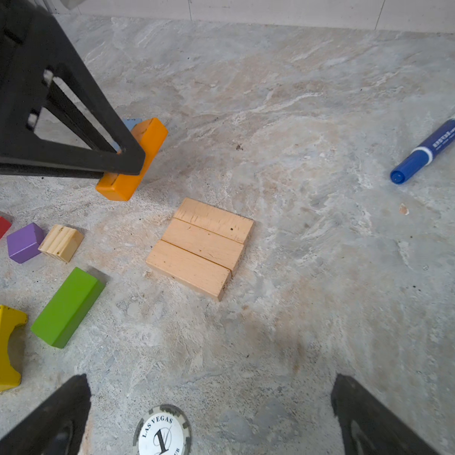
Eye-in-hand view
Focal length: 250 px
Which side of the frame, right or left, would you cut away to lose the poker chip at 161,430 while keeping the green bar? right
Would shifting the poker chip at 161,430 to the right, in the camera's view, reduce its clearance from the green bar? no
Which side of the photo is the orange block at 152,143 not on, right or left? right
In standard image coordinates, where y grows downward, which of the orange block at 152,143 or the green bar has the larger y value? the green bar
